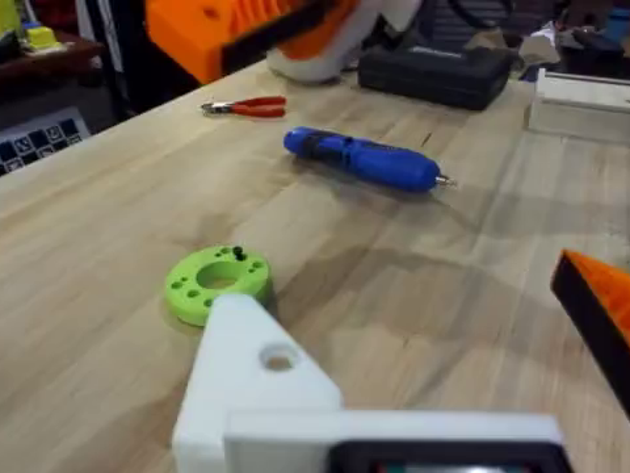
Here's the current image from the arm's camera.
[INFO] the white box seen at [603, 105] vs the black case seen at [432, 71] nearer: the white box
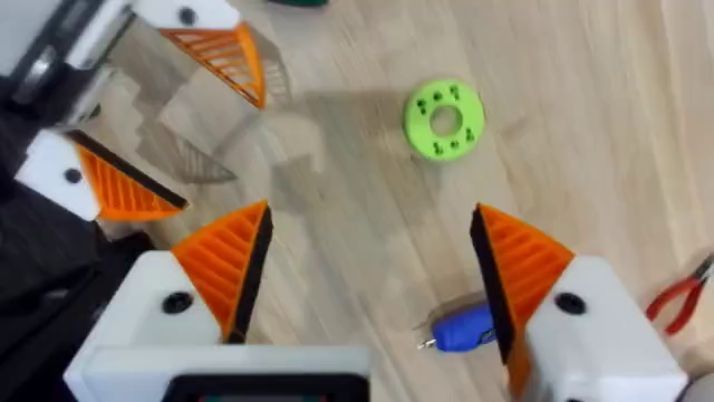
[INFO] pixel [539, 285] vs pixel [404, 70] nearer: pixel [539, 285]
